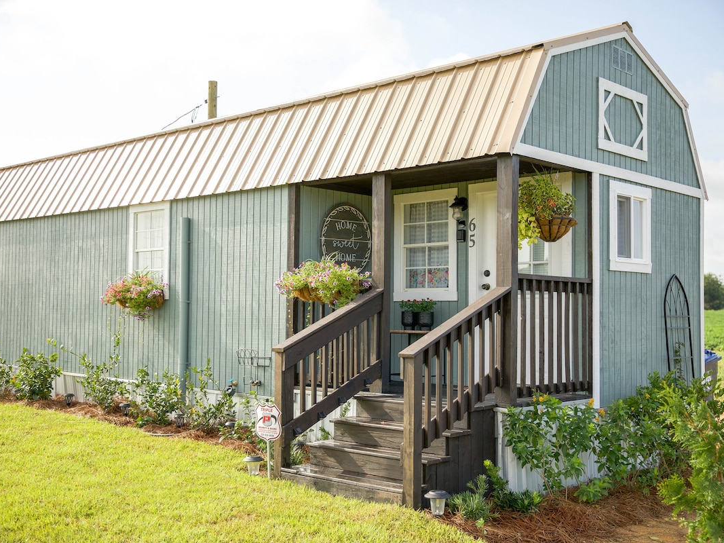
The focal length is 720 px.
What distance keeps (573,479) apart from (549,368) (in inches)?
38.6

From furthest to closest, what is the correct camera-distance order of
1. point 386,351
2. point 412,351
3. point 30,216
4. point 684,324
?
point 30,216
point 684,324
point 386,351
point 412,351

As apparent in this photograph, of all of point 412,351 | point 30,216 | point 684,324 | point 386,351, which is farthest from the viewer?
point 30,216

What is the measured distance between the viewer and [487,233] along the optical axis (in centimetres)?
753

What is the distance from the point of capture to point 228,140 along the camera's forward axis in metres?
8.65

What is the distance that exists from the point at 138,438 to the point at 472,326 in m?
4.02

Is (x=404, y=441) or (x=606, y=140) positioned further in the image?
(x=606, y=140)

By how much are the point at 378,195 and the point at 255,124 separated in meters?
2.46

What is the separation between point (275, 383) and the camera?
5.99 metres

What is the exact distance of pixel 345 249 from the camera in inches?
315

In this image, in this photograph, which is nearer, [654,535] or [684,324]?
[654,535]

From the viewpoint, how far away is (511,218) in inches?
227

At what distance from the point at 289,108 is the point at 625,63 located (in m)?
3.62

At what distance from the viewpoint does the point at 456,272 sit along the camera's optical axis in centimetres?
773

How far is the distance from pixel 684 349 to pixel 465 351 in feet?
8.77

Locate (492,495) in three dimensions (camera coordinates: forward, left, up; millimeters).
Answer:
(5628, -1021, -1742)

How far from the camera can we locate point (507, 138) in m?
5.79

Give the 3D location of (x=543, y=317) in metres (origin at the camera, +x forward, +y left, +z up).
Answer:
(6.15, -1.55, -0.40)

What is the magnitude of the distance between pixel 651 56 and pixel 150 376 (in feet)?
22.8

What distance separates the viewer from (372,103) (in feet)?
23.8

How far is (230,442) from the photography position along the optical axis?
7370 mm

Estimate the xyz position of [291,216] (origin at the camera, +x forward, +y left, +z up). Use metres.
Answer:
(7.56, 0.74, 0.57)
